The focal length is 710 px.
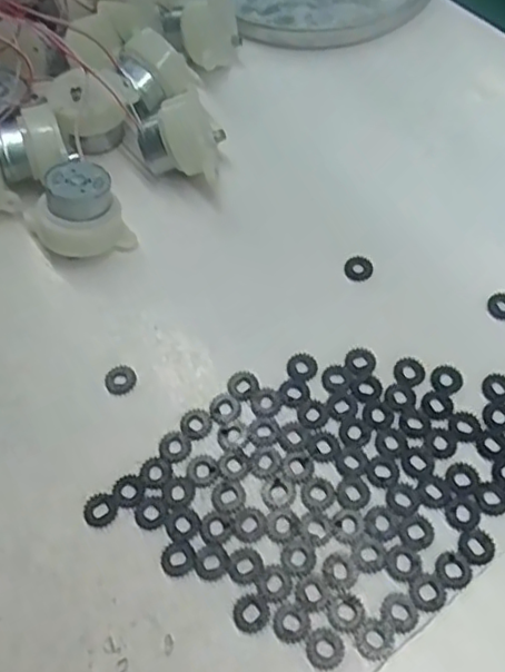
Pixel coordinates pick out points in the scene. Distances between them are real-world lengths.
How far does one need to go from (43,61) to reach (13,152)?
66mm

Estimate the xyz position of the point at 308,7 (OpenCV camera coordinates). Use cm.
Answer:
(2.8, -16.5, 34.4)

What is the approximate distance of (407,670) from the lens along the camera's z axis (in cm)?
20.1

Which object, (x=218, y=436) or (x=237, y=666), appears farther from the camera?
(x=218, y=436)

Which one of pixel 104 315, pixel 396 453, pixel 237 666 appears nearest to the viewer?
pixel 237 666

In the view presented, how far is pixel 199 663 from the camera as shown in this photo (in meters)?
0.205

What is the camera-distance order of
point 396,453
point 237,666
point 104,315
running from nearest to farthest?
point 237,666 < point 396,453 < point 104,315

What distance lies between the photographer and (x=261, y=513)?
0.734 ft

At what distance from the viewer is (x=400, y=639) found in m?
0.204

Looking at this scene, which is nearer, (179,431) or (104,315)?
(179,431)

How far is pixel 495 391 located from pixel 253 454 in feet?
0.277

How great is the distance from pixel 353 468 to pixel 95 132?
0.567 ft

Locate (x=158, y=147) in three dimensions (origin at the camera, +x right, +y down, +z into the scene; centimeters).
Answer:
(-3.8, -7.6, 28.0)

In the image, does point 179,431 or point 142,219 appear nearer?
point 179,431

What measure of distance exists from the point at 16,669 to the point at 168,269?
0.139 meters

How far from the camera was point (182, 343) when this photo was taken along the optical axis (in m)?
0.257

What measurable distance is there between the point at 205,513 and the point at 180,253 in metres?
0.101

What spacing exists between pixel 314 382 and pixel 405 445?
0.037 meters

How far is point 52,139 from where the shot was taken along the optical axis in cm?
26.9

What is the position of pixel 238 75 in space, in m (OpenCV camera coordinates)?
(-0.007, -0.122, 0.322)

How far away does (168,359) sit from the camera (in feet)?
0.829

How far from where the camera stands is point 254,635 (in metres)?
0.208

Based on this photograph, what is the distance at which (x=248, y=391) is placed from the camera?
243 millimetres
